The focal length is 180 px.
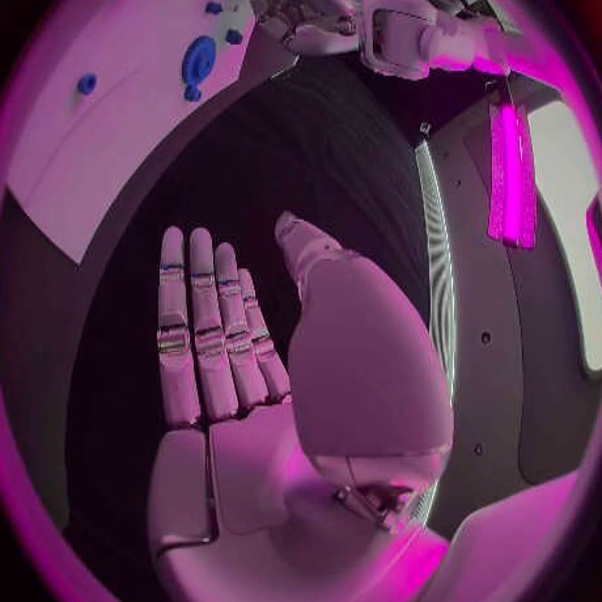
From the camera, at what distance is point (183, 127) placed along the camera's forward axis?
19.6 centimetres

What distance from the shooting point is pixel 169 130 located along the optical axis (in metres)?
0.17

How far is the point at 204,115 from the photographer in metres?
0.23

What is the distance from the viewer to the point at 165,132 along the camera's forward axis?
0.530ft

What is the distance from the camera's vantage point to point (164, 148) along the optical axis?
18.0 centimetres
